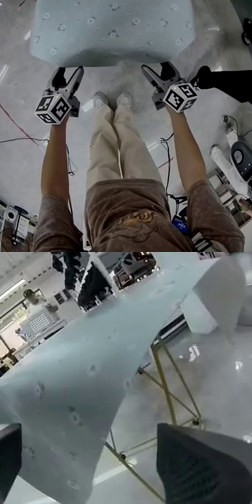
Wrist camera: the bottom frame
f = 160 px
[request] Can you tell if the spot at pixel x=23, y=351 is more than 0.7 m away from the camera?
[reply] yes
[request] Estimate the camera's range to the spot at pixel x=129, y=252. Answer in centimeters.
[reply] approx. 147.8 cm
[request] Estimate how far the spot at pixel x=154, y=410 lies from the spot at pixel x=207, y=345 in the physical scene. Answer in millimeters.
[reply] approx. 656 mm
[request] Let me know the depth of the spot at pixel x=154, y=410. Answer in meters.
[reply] approx. 0.982 m
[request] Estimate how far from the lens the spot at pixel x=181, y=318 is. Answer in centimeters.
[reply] approx. 144.6 cm
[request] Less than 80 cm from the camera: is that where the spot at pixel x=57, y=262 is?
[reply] no
